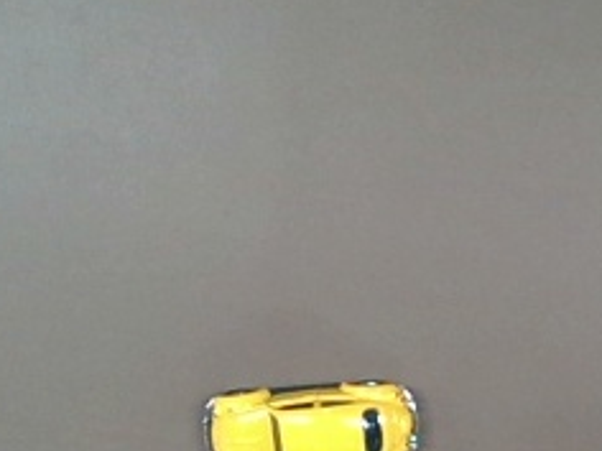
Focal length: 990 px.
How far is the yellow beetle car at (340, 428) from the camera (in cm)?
52.1
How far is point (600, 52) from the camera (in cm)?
50.7
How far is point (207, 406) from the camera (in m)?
0.533
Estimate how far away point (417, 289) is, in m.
0.526
